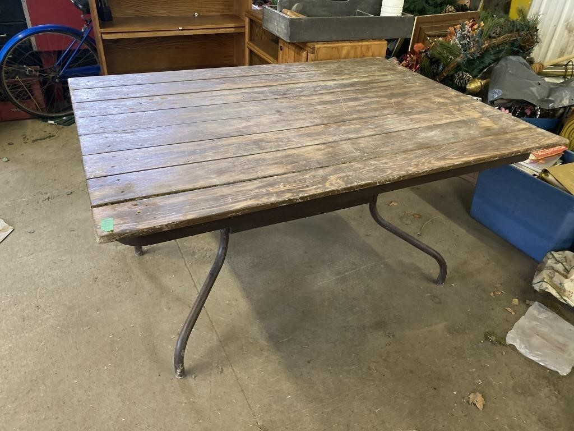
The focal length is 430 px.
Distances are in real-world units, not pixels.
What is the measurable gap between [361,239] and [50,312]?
4.50ft

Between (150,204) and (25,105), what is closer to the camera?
(150,204)

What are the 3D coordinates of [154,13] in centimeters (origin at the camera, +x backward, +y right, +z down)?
(-303, -92, -140)

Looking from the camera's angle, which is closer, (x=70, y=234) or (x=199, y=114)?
(x=199, y=114)

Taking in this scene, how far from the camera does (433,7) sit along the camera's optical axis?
2740 mm

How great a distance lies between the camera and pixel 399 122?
4.91ft

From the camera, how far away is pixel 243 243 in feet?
6.73

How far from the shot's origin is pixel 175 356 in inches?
56.5

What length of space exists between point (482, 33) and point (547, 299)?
142cm

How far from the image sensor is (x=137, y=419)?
132 cm

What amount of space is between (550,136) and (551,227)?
0.65m

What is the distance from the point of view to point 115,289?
5.78 ft

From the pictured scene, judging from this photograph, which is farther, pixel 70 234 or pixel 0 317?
pixel 70 234

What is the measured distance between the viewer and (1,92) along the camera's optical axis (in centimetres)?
285

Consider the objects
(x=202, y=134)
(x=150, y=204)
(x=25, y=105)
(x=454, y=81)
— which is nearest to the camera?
(x=150, y=204)

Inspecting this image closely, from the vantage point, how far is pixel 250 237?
6.88ft

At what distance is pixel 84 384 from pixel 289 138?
1.03 metres

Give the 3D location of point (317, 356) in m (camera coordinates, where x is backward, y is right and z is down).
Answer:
(-1.56, 0.11, 0.50)

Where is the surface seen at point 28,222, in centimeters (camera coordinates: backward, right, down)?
(-209, -124, 3)

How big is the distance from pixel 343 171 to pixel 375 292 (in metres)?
0.82

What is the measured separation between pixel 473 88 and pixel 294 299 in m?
1.50

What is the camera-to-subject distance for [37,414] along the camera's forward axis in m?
1.32

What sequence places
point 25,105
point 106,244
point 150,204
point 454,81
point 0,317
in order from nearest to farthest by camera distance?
point 150,204
point 0,317
point 106,244
point 454,81
point 25,105
